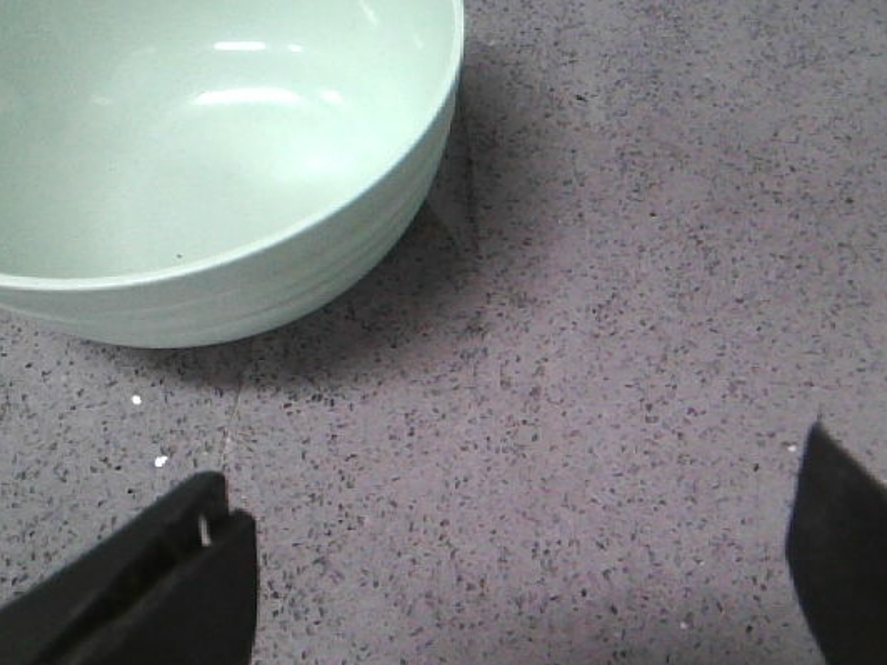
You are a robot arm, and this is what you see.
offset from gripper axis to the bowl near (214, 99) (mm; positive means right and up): [-127, 28]
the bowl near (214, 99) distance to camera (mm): 354
